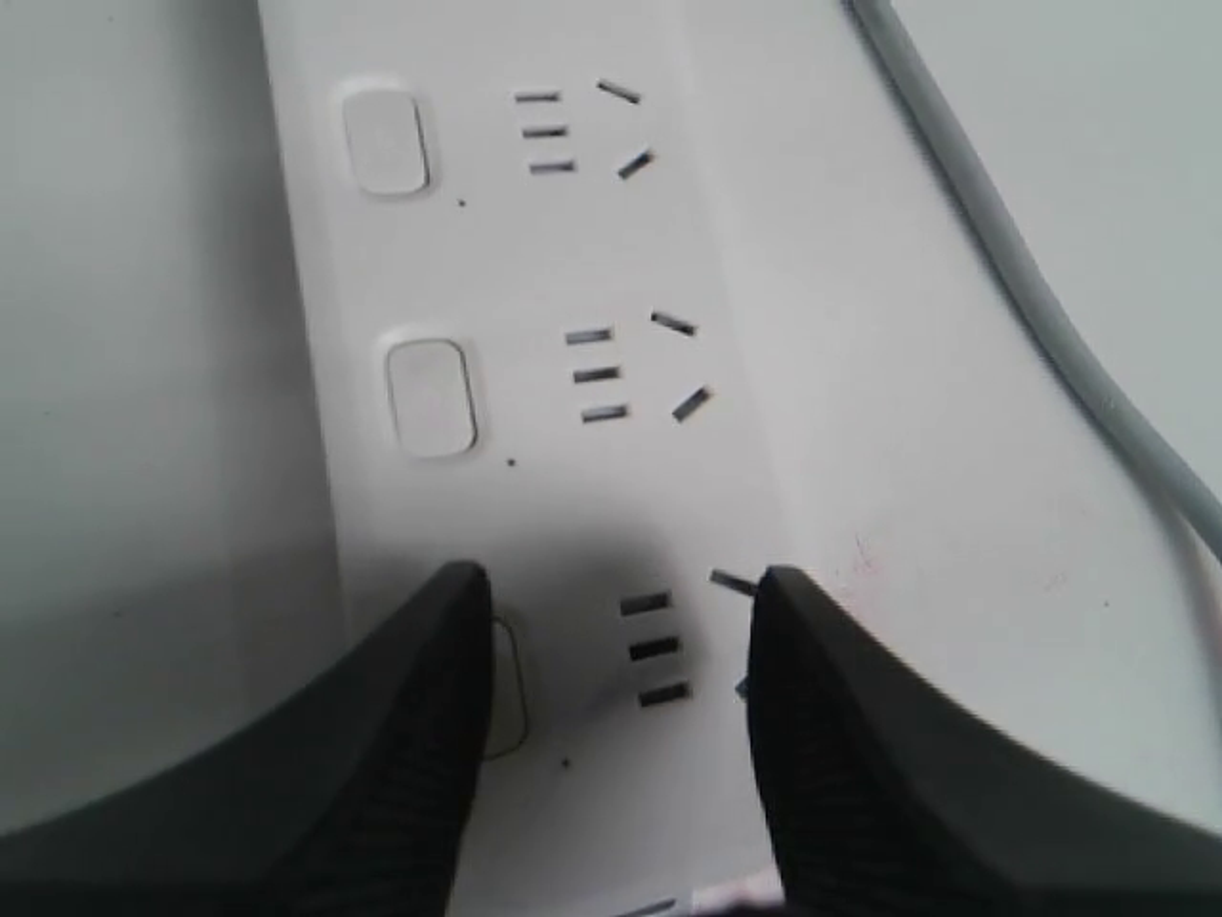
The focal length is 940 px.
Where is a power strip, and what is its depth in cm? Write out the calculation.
Position in the image: (575, 480)
Edges: (330, 477), (753, 417)
Size in the image = sqrt((753 - 330)^2 + (477 - 417)^2) = 427 px
True size: about 6.5 cm
Depth = focal length * true size / size in the image = 940 * 6.5 / 427 = 14.3 cm
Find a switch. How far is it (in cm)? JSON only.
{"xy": [506, 694], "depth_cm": 13.0}
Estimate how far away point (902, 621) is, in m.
0.182
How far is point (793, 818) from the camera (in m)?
0.099
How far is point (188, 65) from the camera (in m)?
0.169
